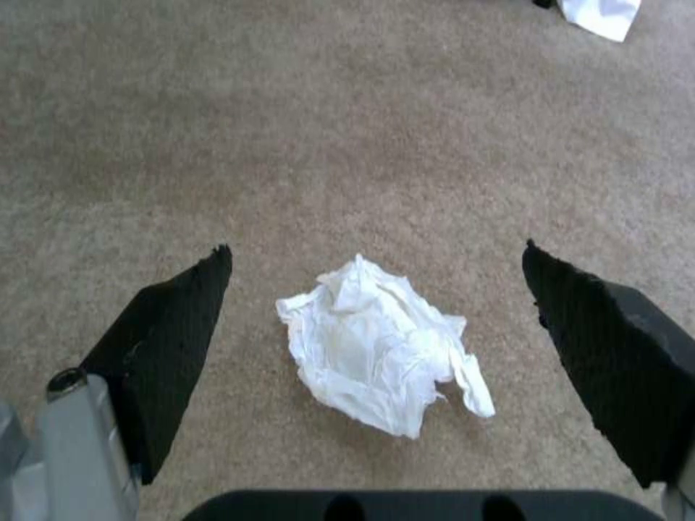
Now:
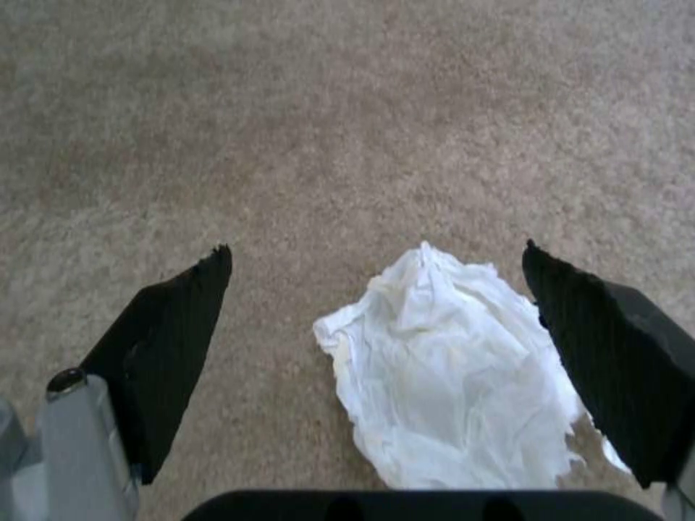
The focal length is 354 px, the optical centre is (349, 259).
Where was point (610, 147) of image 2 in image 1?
[504, 213]
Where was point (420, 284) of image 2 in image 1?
[352, 278]
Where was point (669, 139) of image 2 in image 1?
[544, 214]
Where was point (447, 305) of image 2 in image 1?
[369, 294]
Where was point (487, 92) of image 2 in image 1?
[422, 161]
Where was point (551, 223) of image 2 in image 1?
[455, 259]
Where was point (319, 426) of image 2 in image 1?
[274, 374]
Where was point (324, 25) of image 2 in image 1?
[304, 92]
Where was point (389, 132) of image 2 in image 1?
[345, 180]
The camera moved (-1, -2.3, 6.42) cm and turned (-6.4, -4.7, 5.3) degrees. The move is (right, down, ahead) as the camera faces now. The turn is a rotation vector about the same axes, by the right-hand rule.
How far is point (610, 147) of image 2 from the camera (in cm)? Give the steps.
Match in image 1: (504, 213)
Lens distortion: small, but non-square pixels can throw off triangulation
Depth ≈ 21.3 cm
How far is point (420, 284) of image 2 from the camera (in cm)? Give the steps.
Match in image 1: (352, 278)
Lens distortion: small
Corrected for the turn = (352, 278) rotated by (6.4, 4.7, -5.3) degrees = (381, 237)
Shift in y = 237 - 284 = -47 px
Pixels from centre = 237 - 259 = -22 px
Depth = (focal length × move down - pixels from centre × move ahead) / shift = (354 × (-2.3) - (-22) × 6.42) / (-47) = (-814.2 - (-141.24)) / (-47) = -672.96 / (-47) = 14.3 cm
